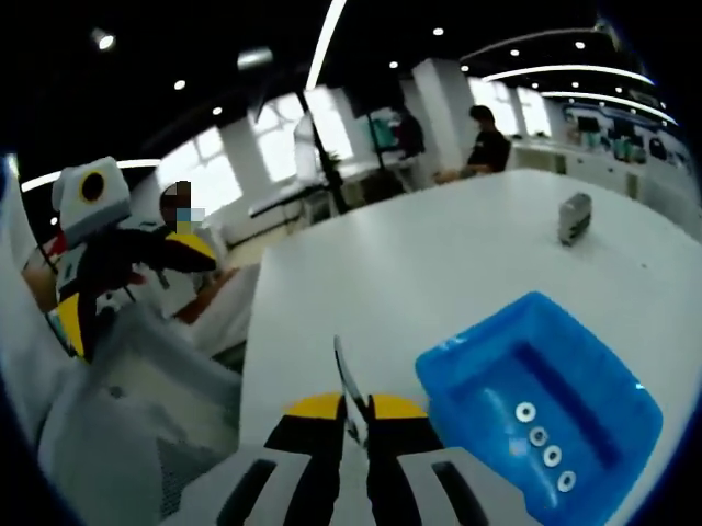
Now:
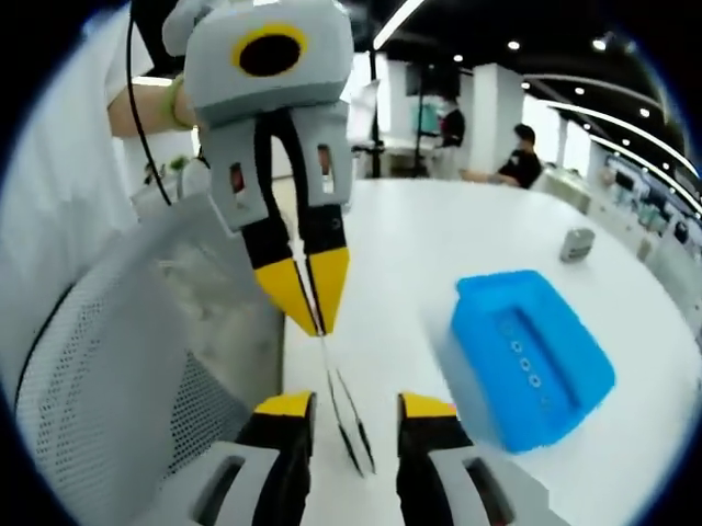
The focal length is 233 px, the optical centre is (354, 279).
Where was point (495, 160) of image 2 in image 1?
[462, 152]
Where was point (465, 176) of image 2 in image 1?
[438, 179]
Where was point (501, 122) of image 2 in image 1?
[455, 112]
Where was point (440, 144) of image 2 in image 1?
[403, 154]
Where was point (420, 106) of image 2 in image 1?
[370, 124]
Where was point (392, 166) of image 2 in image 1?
[365, 191]
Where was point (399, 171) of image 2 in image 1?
[373, 195]
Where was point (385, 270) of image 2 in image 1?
[343, 340]
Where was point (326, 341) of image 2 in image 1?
hidden
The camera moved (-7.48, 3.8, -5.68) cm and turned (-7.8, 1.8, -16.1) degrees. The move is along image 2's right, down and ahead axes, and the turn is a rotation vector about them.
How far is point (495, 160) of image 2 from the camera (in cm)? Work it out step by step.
Match in image 1: (462, 152)
Lens distortion: too large to triangulate
Estimated depth ≈ 282.8 cm
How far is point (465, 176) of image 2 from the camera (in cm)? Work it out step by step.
Match in image 1: (438, 179)
Lens distortion: too large to triangulate
Estimated depth ≈ 190.1 cm
